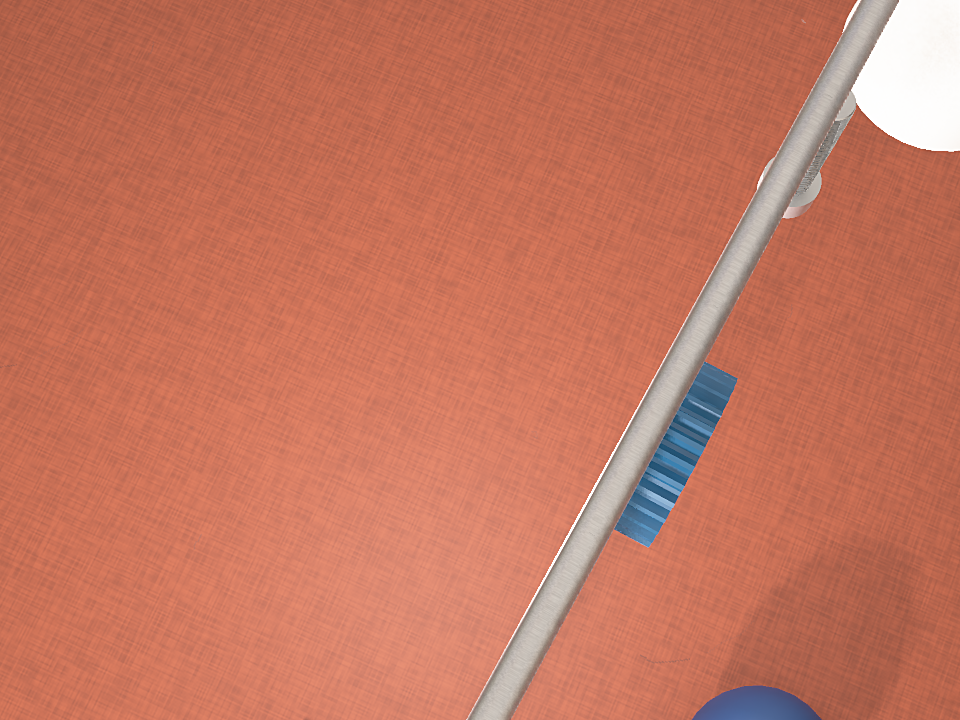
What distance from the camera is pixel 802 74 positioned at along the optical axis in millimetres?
847

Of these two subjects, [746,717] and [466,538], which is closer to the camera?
[746,717]

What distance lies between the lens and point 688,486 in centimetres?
78.6

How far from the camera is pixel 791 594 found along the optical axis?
0.77 meters

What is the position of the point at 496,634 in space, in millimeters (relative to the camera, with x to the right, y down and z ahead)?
(8, 137, 765)

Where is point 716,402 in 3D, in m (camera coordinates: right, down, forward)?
(0.058, 0.010, 0.376)

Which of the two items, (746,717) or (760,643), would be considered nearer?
(746,717)

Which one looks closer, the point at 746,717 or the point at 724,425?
the point at 746,717

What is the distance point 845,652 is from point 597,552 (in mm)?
455

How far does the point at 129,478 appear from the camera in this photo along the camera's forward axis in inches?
30.86

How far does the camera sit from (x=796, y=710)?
0.70 m

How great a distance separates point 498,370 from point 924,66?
34.2 centimetres

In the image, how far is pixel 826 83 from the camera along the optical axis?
1.246ft

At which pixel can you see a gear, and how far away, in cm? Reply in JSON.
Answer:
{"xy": [677, 455], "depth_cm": 37.0}

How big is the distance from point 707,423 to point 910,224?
49.3 centimetres

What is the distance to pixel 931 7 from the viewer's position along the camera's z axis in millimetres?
480

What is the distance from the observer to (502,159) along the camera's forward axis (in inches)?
32.75

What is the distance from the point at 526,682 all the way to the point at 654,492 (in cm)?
5.9
